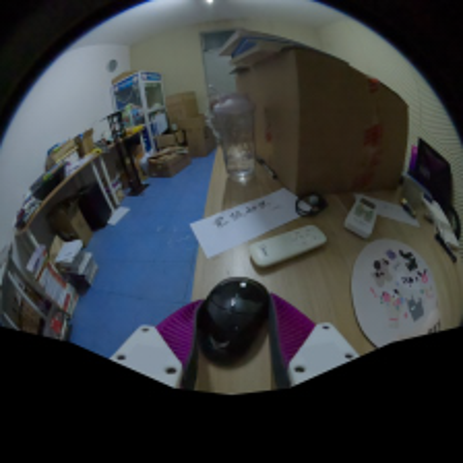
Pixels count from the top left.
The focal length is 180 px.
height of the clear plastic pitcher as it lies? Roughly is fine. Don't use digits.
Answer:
Twenty centimetres
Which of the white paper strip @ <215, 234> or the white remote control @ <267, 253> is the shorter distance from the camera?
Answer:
The white remote control
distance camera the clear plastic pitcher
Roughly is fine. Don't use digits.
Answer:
Thirty-one centimetres
